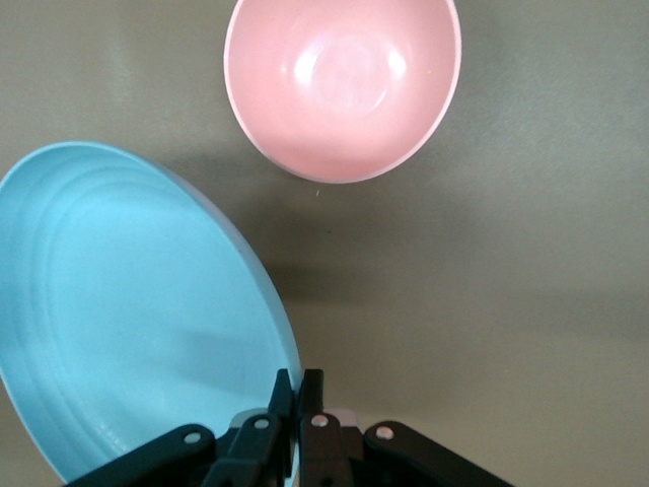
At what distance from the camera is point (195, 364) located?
0.205 m

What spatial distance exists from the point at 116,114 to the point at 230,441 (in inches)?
11.59

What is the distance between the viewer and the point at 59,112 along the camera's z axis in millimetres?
324

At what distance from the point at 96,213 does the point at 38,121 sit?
0.209 m

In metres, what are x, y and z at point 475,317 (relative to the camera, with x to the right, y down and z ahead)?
(0.111, 0.054, 0.294)

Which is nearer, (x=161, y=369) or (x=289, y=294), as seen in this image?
(x=161, y=369)

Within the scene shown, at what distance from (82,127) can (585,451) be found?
18.84 inches

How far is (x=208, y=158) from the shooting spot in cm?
30.8

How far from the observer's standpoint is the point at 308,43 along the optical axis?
0.261 m

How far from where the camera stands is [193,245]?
0.177 meters

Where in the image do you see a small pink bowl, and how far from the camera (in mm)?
(344, 85), 269 mm

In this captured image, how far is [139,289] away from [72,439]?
4.03 inches

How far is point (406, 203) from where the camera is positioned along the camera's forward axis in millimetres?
286

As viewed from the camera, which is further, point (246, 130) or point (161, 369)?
point (246, 130)

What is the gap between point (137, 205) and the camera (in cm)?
18.2

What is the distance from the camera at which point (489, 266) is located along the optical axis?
0.931 feet

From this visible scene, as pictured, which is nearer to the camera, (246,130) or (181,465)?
(181,465)

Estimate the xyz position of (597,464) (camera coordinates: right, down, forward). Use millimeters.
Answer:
(209, 169, 301)
